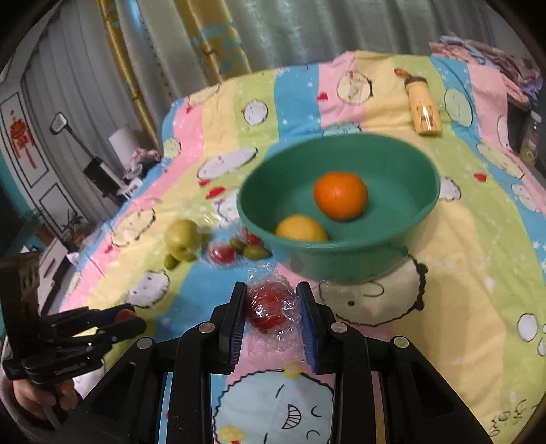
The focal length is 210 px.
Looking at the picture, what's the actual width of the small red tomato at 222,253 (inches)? 1.4 inches
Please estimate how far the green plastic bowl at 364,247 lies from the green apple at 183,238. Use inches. 8.7 inches
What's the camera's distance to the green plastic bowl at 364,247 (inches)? 4.7 inches
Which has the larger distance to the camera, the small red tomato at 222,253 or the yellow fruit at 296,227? the small red tomato
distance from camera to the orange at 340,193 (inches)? 8.6 inches
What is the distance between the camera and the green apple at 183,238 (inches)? 10.2 inches
